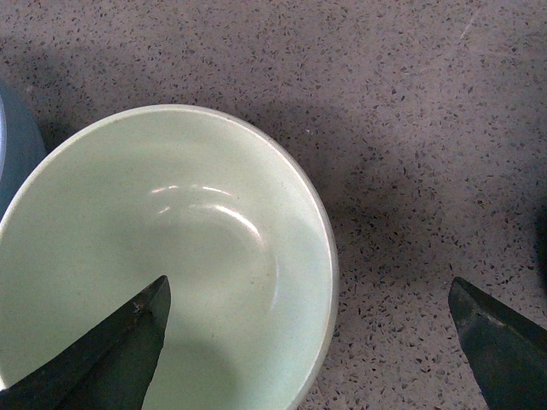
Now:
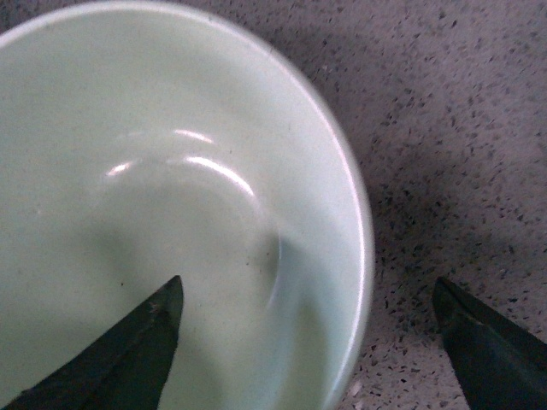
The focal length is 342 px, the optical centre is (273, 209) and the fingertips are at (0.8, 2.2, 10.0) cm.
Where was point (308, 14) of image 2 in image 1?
[294, 90]
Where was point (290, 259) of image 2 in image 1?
[284, 278]
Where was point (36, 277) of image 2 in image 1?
[90, 297]
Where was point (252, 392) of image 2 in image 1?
[258, 380]
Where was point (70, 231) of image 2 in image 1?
[116, 260]
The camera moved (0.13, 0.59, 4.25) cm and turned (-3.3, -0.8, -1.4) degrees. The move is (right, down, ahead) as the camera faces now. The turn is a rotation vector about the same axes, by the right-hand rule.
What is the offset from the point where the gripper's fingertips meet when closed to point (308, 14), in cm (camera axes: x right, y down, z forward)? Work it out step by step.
Same point in image 1: (294, 90)
Lens distortion: small
Without the rotation = (294, 90) rotated by (3.3, 0.8, 1.4) degrees = (303, 68)
Disparity in y = 68 - 14 = 54 px
Pixels from centre = 68 - 209 = -141 px
Depth = (focal length × move down - pixels from centre × move ahead) / disparity = (342 × 0.59 - (-141) × 4.25) / 54 = (201.78 - (-599.25)) / 54 = 801.03 / 54 = 14.8 cm
Right of the camera ≈ 1.5 cm
Down from the camera ≈ -8.6 cm
Offset = (right, down, depth) - fingertips = (1.5, -8.6, 14.8) - (0.8, 2.2, 10.0) = (0.7, -10.8, 4.8) cm
Is that point where the fingertips would close? no
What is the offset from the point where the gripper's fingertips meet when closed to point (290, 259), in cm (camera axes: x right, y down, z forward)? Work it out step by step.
Same point in image 1: (284, 278)
Lens distortion: small
Without the rotation = (284, 278) rotated by (3.3, 0.8, 1.4) degrees = (287, 258)
Disparity in x = 287 - 290 = -3 px, too small to triangulate
Estimated depth ≈ 12.4 cm
Right of the camera = (x - centre x) × depth / focal length = (290 - 273) × 12.4 / 342 = 0.6 cm
Down from the camera = (y - centre y) × depth / focal length = (259 - 209) × 12.4 / 342 = 1.8 cm
Offset = (right, down, depth) - fingertips = (0.6, 1.8, 12.4) - (0.8, 2.2, 10.0) = (-0.2, -0.4, 2.4) cm
Is that point where the fingertips would close? no
